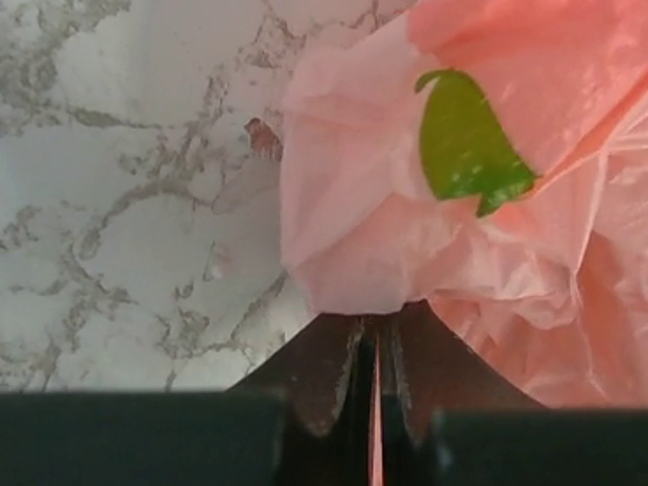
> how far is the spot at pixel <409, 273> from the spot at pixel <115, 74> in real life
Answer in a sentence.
The segment joining the spot at pixel <115, 74> and the spot at pixel <409, 273> has a length of 0.058m.
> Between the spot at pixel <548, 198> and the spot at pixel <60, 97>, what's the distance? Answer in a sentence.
The distance separating the spot at pixel <548, 198> and the spot at pixel <60, 97> is roughly 0.081m.
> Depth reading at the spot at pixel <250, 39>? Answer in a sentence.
The z-distance from the camera to the spot at pixel <250, 39> is 0.123m.
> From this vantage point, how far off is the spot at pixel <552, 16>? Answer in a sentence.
From where the picture was taken, the spot at pixel <552, 16> is about 0.096m away.
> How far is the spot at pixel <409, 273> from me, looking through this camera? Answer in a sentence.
From where the picture was taken, the spot at pixel <409, 273> is about 0.107m away.
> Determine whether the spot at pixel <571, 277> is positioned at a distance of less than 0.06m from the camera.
No.
